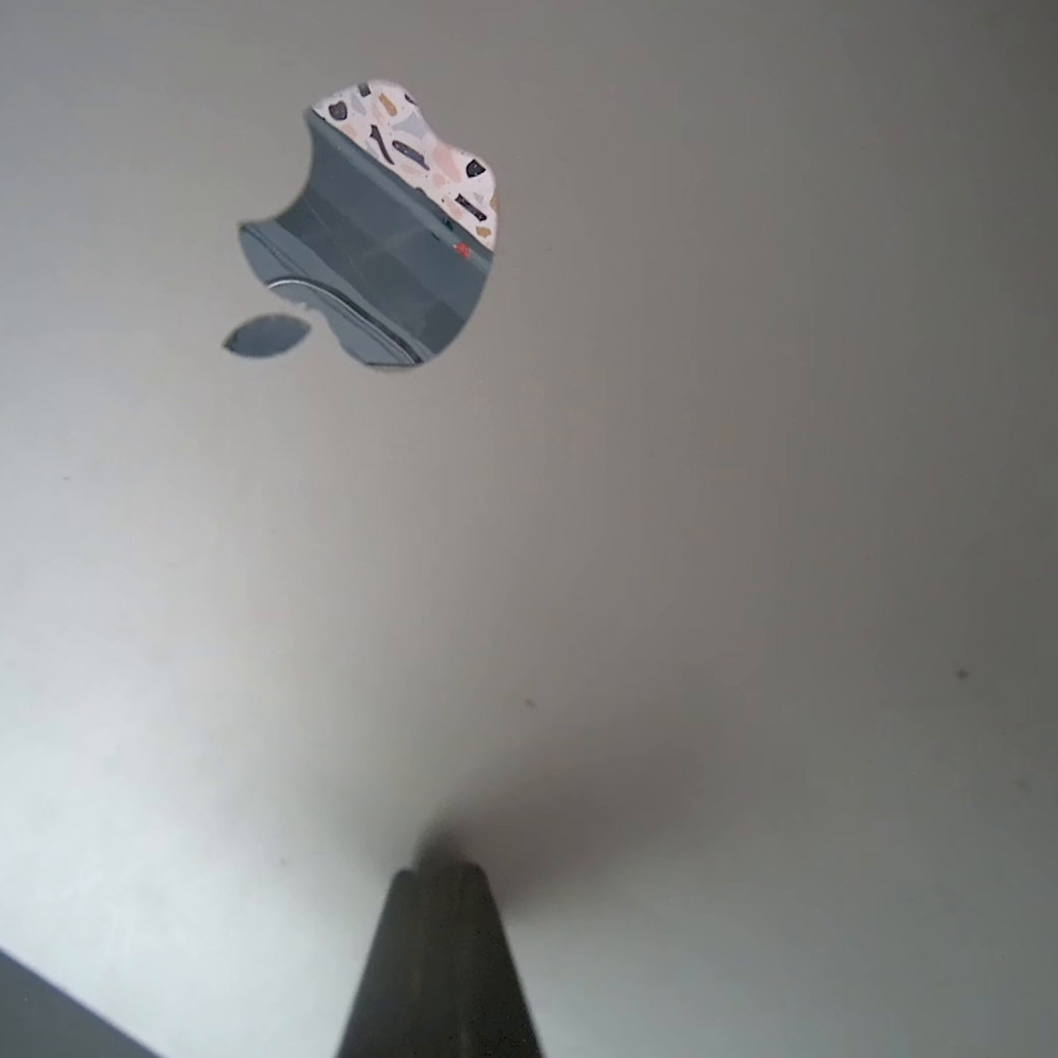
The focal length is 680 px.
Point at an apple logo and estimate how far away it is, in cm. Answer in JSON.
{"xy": [378, 253], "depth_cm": 10.1}
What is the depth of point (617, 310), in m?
0.104
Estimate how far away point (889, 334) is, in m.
0.103
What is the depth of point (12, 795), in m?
0.095
